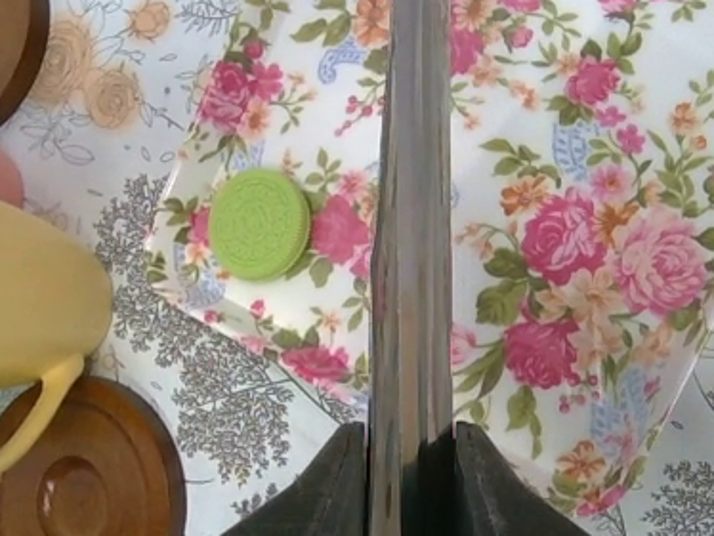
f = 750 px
dist the point at [153, 342] to the point at [590, 16]? A rough figure will do. Reply in plain English. -> Taking depth into account, the point at [153, 342] and the point at [590, 16] are 22 centimetres apart.
The point at [606, 292] — depth? A rough figure will do. Reply in plain English. -> From where the picture was taken, the point at [606, 292] is about 25 centimetres away.
Depth estimate for the point at [98, 37], please. A rough figure will do. Reply in plain English. -> The point at [98, 37] lies at roughly 37 centimetres from the camera.
Can you tell how far the point at [182, 208] is from the camera? A rough figure will do. Reply in plain English. -> The z-distance from the camera to the point at [182, 208] is 32 centimetres.
What distance is there between the point at [98, 37] and the point at [672, 37]? A rough figure will do. Reply in plain English. -> Going straight from the point at [98, 37] to the point at [672, 37] covers 25 centimetres.
Work out how far the point at [504, 382] is from the point at [182, 208]. A rough figure will do. Reply in plain English. -> The actual distance between the point at [504, 382] and the point at [182, 208] is close to 15 centimetres.
